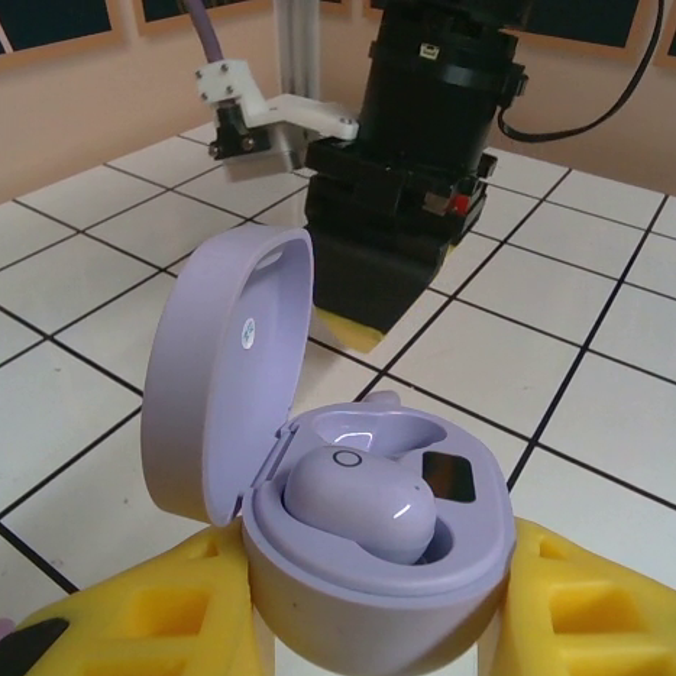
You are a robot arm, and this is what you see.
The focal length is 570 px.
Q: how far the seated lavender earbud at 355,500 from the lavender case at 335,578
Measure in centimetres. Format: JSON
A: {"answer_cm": 1.1}
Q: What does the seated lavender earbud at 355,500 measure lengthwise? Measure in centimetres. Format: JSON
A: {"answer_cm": 2.1}
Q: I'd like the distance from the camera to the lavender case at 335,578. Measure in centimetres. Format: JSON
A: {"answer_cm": 6.8}
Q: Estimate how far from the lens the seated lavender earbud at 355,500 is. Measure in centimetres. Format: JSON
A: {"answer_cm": 7.5}
